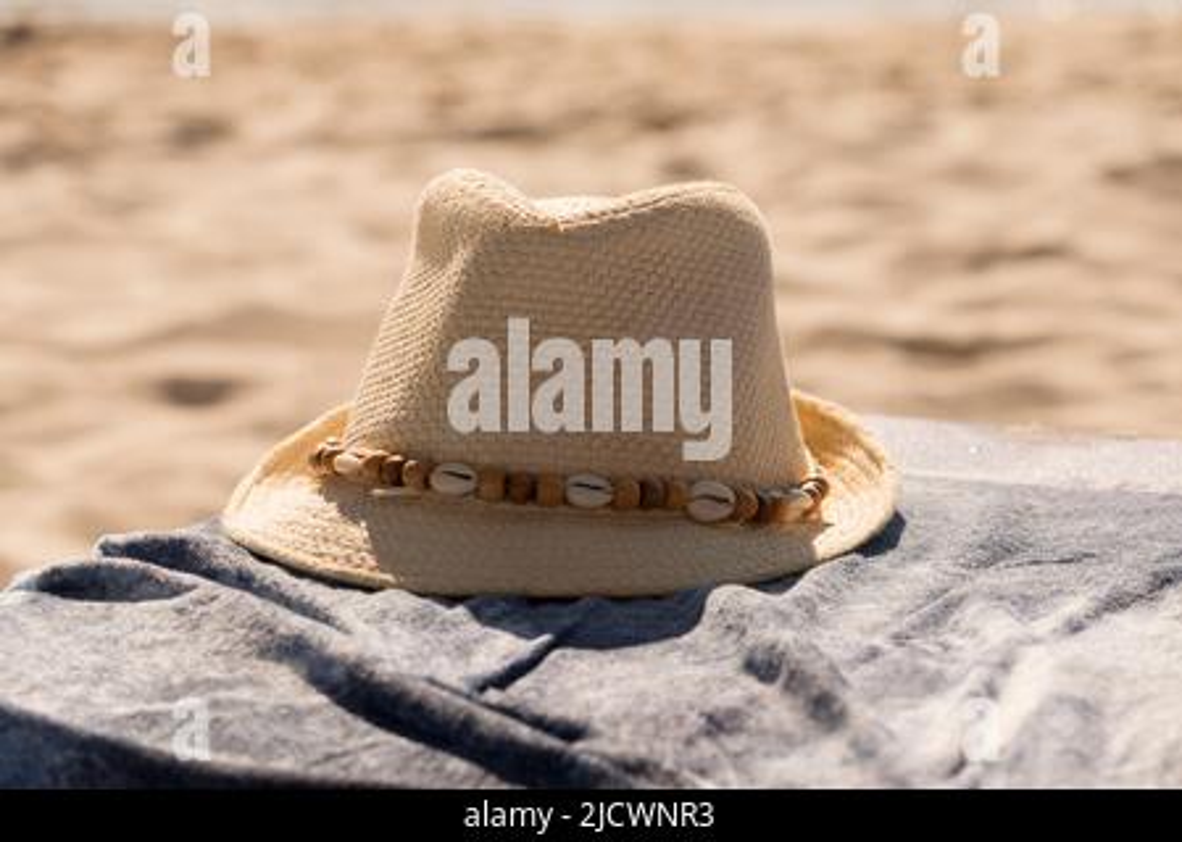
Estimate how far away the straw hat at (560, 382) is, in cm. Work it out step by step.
Opposite edges: (239, 482), (894, 507)
Actual size ≈ 24.3 cm
Size in the image = √((894 - 239)² + (507 - 482)²) = 655 px
Focal length ≈ 3380 px
Distance from the camera = focal length · actual size / size in the image = 3380 · 24.3 / 655 = 125.4 cm
